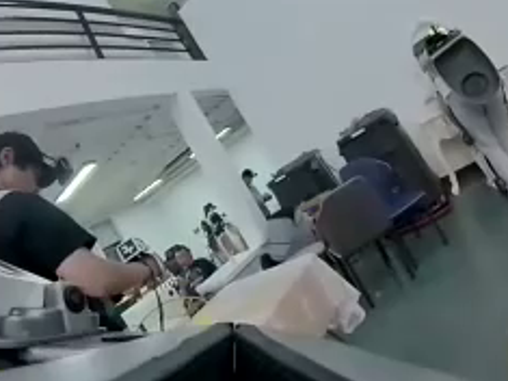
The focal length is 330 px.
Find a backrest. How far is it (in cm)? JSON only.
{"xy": [355, 215], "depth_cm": 179.1}
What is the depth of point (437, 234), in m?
2.209
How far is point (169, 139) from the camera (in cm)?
467.5
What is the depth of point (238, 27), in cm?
380.1
